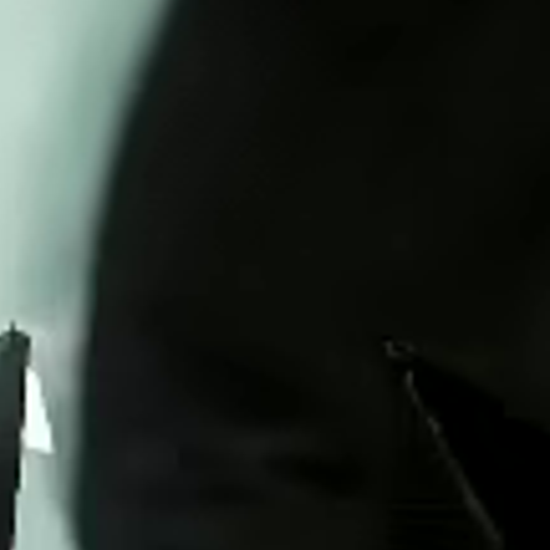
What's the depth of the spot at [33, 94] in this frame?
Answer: Around 224mm.
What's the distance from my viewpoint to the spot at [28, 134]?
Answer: Roughly 228mm from the viewpoint.
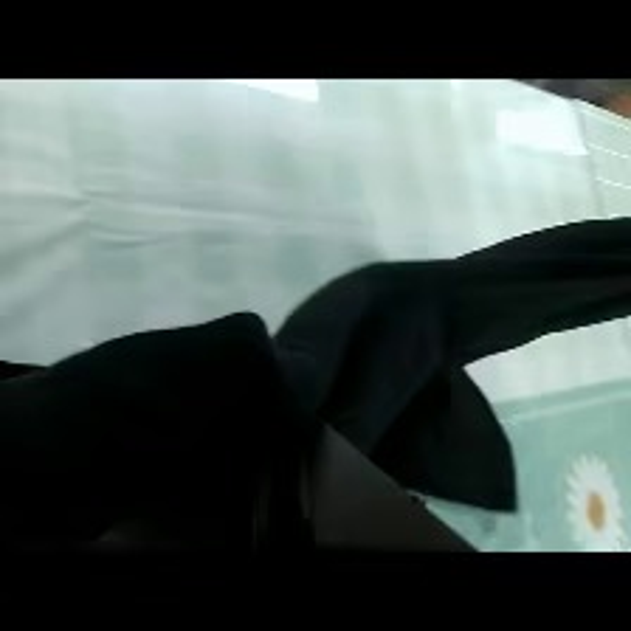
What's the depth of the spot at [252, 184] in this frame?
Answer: Around 484mm.
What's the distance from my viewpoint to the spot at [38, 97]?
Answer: Roughly 398mm from the viewpoint.
